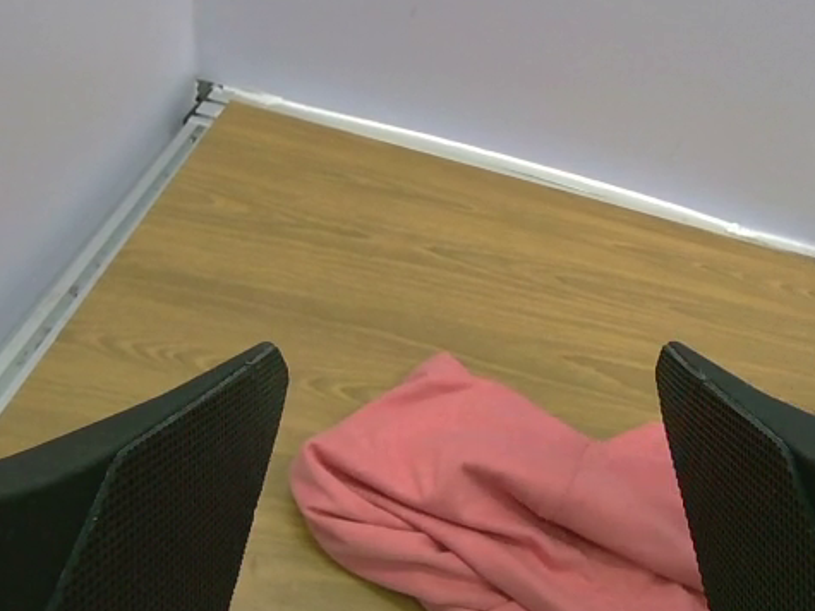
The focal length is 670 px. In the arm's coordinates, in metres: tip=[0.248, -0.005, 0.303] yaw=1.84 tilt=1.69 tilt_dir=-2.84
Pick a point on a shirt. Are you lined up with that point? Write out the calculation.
Shirt: pixel (525, 524)
Where the gripper would land, going straight down: below the image
Gap right in the image ~ 0.091 m
Gap up in the image ~ 0.090 m
Image right, in the arm's axes = (cos(yaw), sin(yaw)) = (cos(1.84), sin(1.84)) = (-0.266, 0.964)
Image up, in the arm's axes = (-sin(yaw), cos(yaw)) = (-0.964, -0.266)
Move = gap right * image right + gap up * image up = 0.091 * (-0.266, 0.964) + 0.090 * (-0.964, -0.266) = (-0.111, 0.064) m
New position = tip + move = (0.248, -0.005) + (-0.111, 0.064) = (0.137, 0.059) m
Distance to move = sqrt((-0.111)**2 + 0.064**2) = 0.128 m
Lined up (within 0.02 m)? 0.128 >= 0.02, so no
